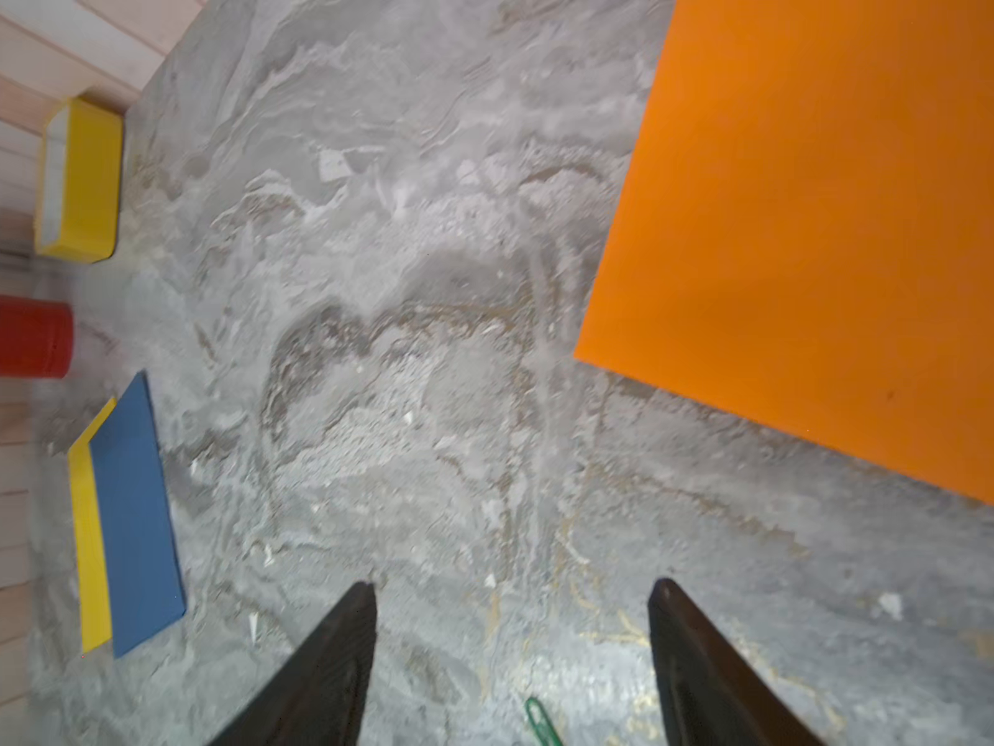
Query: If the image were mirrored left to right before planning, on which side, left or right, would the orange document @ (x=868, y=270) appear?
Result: left
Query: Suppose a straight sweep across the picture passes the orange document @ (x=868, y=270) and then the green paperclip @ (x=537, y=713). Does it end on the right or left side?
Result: left
